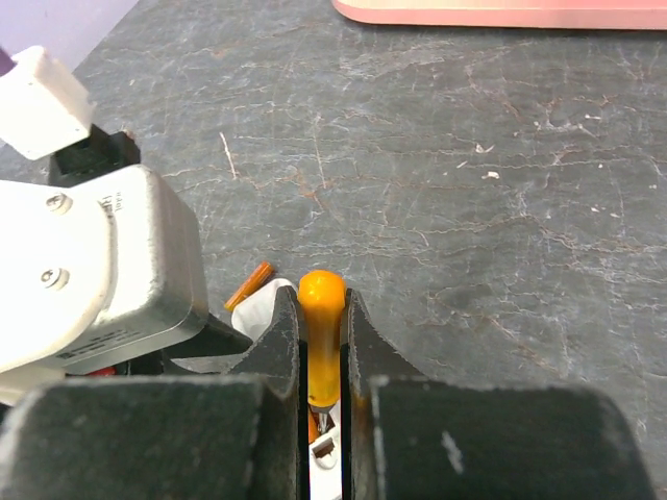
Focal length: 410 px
(1) Between pixel (396, 259) and pixel (253, 255), how much farther out is the latter in m? Leave out the unit.
Solution: 0.040
(2) Between pixel (123, 185) and pixel (378, 53), how much farther out is the latter in m? Leave out the unit.
Solution: 0.270
(3) Between pixel (26, 214) and pixel (634, 94), how much farther out is the latter in m? Leave out the unit.
Solution: 0.170
(4) What depth does the camera see pixel (360, 213) at in m? Leave out the unit.
Solution: 0.295
(5) What is the direct line distance between pixel (26, 214) and pixel (123, 185) in m? Leave out the unit.
Solution: 0.023
